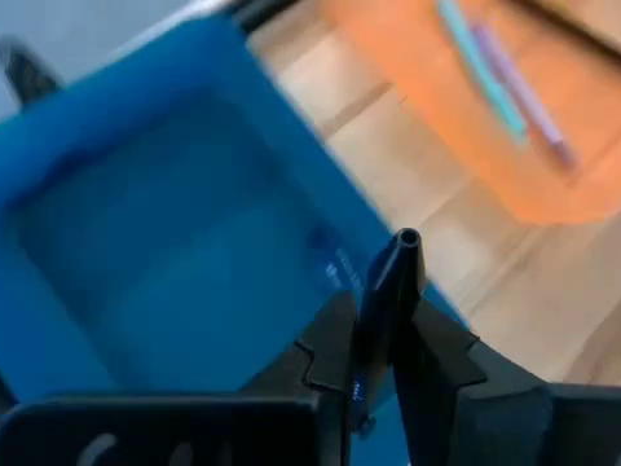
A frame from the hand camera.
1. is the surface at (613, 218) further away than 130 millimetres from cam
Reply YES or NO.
YES
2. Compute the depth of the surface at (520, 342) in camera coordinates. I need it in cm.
It's about 27.2 centimetres away.
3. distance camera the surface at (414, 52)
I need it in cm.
Looks like 31.0 centimetres.
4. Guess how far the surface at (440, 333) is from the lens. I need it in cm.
Looks like 7.7 centimetres.
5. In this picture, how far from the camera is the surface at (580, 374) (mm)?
About 269 millimetres.
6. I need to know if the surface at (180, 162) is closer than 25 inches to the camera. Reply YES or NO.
YES
